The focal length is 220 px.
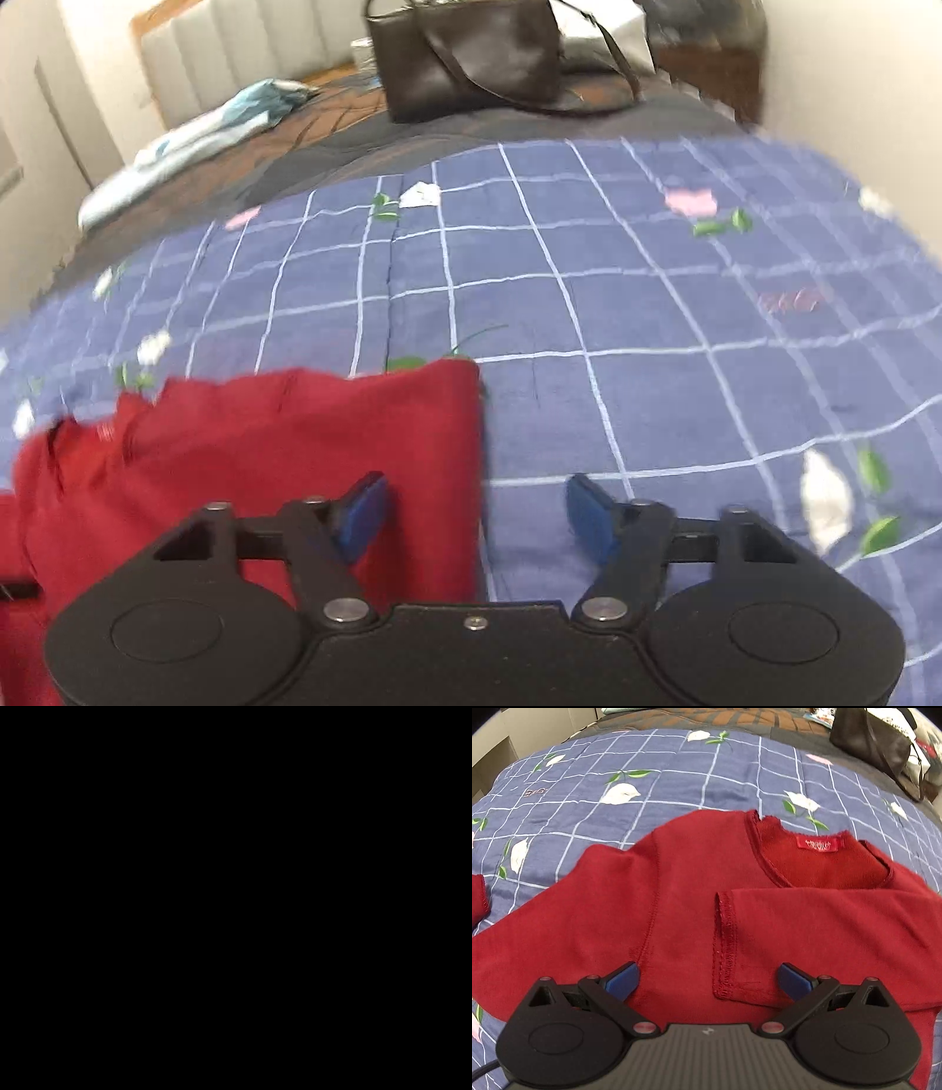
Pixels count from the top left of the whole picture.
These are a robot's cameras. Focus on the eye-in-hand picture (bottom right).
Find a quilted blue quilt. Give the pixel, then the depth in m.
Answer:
(678, 778), 0.246 m

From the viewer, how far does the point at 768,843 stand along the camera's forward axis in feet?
0.62

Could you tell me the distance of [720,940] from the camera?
15.6 centimetres

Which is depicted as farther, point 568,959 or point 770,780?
point 770,780

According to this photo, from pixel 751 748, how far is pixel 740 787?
12.9 centimetres

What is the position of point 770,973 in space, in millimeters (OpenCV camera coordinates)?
(44, 44, 147)

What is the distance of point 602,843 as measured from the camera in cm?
18.7

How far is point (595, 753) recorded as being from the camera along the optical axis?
11.07 inches

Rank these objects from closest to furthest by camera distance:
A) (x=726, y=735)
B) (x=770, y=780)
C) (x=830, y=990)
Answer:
(x=830, y=990)
(x=770, y=780)
(x=726, y=735)

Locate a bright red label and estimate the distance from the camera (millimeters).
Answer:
(820, 845), 197 millimeters

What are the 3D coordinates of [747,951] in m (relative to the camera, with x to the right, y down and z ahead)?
(0.027, 0.028, 0.152)

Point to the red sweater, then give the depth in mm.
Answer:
(684, 896), 167 mm

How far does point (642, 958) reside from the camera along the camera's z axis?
0.474 ft

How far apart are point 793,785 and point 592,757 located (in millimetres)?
347

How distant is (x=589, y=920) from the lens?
0.15m

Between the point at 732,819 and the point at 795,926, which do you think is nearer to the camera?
the point at 795,926

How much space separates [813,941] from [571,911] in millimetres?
193

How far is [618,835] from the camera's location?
212 millimetres

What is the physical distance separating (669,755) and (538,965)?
324mm

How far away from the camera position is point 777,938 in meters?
0.15
